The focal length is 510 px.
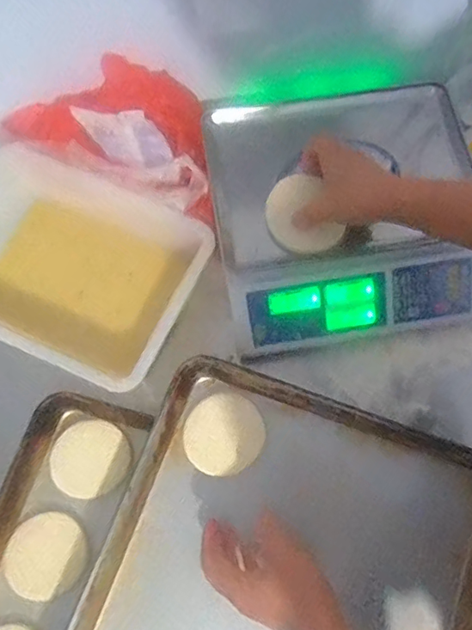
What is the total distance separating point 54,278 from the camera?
2.455 feet

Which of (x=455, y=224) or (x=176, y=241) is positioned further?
(x=176, y=241)

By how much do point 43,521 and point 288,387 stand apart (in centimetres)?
34.1

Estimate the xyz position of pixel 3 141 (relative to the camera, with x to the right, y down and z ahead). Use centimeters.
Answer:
(-30.4, -22.8, 72.1)

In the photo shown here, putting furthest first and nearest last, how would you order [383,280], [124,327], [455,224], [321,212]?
1. [124,327]
2. [383,280]
3. [321,212]
4. [455,224]

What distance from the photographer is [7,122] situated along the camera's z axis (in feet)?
2.400

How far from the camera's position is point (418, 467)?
1.911 feet

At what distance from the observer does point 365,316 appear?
660 mm

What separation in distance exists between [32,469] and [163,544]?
0.638 ft

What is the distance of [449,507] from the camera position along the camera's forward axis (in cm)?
56.4

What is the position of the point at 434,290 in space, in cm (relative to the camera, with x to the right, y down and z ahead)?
(26.1, -3.1, 65.3)

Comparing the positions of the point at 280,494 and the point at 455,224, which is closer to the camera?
the point at 455,224

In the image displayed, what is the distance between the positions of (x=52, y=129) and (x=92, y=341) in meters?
0.284

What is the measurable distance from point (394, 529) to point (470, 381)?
0.753 ft

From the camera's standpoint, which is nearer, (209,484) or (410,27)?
(209,484)

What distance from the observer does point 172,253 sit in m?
0.738

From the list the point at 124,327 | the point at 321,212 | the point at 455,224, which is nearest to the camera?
the point at 455,224

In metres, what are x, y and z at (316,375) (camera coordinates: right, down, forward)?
(0.108, 0.081, 0.674)

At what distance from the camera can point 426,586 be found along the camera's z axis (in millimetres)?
547

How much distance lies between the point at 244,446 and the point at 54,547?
258 mm

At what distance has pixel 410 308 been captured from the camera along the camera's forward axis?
2.166 feet

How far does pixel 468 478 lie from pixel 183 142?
1.765 feet

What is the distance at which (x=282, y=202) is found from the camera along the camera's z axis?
611 millimetres
